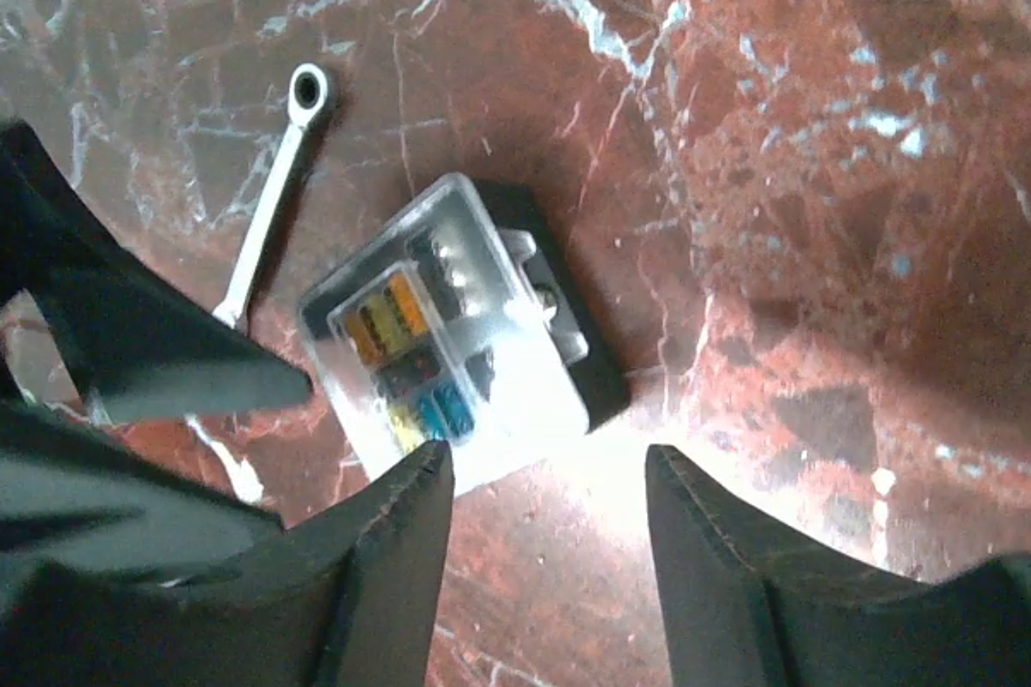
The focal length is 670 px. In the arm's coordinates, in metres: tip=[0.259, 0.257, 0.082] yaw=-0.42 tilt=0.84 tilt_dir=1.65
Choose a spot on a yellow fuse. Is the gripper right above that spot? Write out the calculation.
Yellow fuse: pixel (401, 290)
Going straight down, the gripper lands at: (645, 396)
Gap right in the image ~ -0.066 m
Gap up in the image ~ 0.033 m
Image right, in the arm's axes = (cos(yaw), sin(yaw)) = (cos(-0.42), sin(-0.42)) = (0.913, -0.408)
Image up, in the arm's axes = (-sin(yaw), cos(yaw)) = (0.408, 0.913)
Move = gap right * image right + gap up * image up = -0.066 * (0.913, -0.408) + 0.033 * (0.408, 0.913) = (-0.047, 0.057) m
Goal = tip + move = (0.259, 0.257) + (-0.047, 0.057) = (0.212, 0.314) m
Distance to move = sqrt((-0.047)**2 + 0.057**2) = 0.074 m
Lined up (within 0.02 m)? 0.074 >= 0.02, so no
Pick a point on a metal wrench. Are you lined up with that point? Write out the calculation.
Metal wrench: pixel (310, 86)
Going straight down, the gripper lands at: (645, 396)
Gap right in the image ~ -0.132 m
Gap up in the image ~ 0.107 m
Image right, in the arm's axes = (cos(yaw), sin(yaw)) = (cos(-0.42), sin(-0.42)) = (0.913, -0.408)
Image up, in the arm's axes = (-sin(yaw), cos(yaw)) = (0.408, 0.913)
Move = gap right * image right + gap up * image up = -0.132 * (0.913, -0.408) + 0.107 * (0.408, 0.913) = (-0.077, 0.152) m
Goal = tip + move = (0.259, 0.257) + (-0.077, 0.152) = (0.182, 0.409) m
Distance to move = sqrt((-0.077)**2 + 0.152**2) = 0.170 m
Lined up (within 0.02 m)? 0.170 >= 0.02, so no
